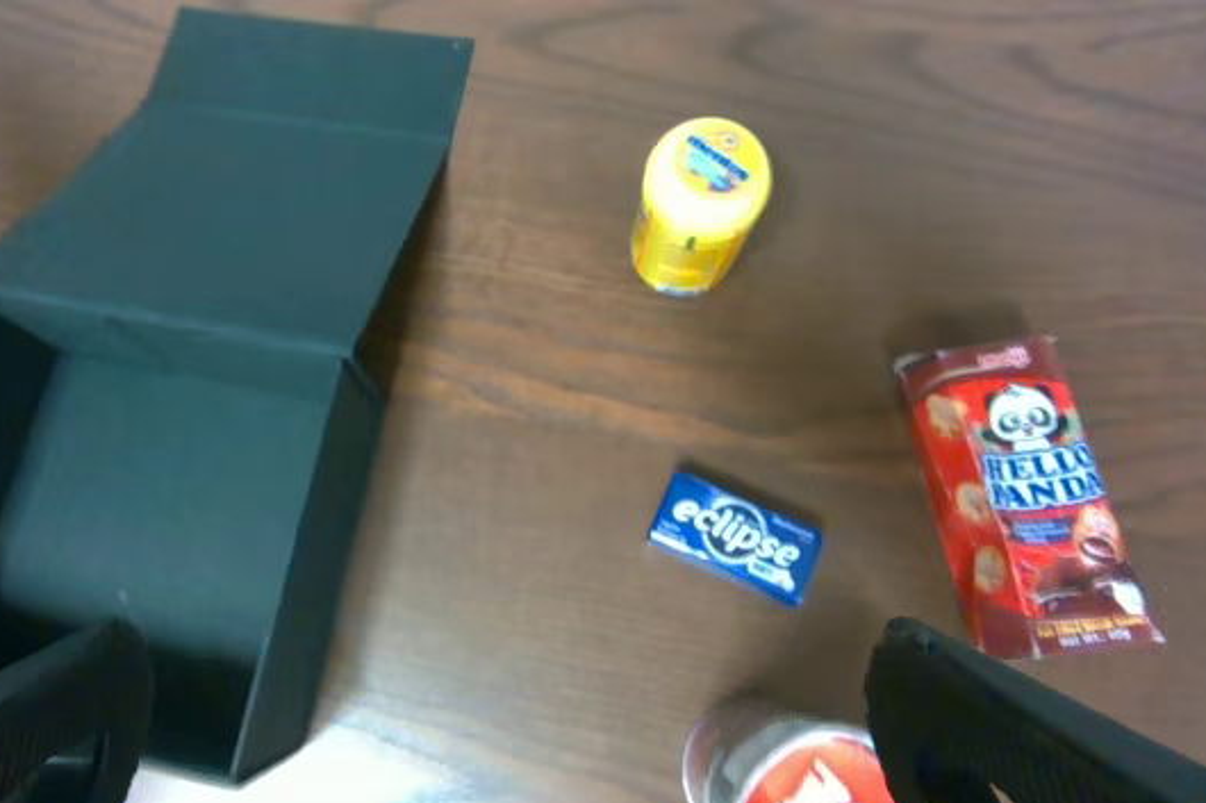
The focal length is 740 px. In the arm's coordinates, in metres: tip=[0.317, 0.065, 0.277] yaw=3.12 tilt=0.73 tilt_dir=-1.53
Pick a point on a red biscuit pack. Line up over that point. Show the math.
Red biscuit pack: at (1050, 594)
Going straight down, the gripper lands at: (538, 643)
Offset right in the image: about 0.225 m
Offset up in the image: about 0.022 m
Image right, in the arm's axes = (cos(yaw), sin(yaw)) = (cos(3.12), sin(3.12)) = (-1.000, 0.022)
Image up, in the arm's axes = (-sin(yaw), cos(yaw)) = (-0.022, -1.000)
Move = offset right * image right + offset up * image up = 0.225 * (-1.000, 0.022) + 0.022 * (-0.022, -1.000) = (-0.225, -0.017) m
Target = tip + move = (0.317, 0.065) + (-0.225, -0.017) = (0.092, 0.048) m
Distance to move = sqrt((-0.225)^2 + (-0.017)^2) = 0.226 m
Lined up before the move (within 0.02 m)? 0.226 >= 0.02, so no
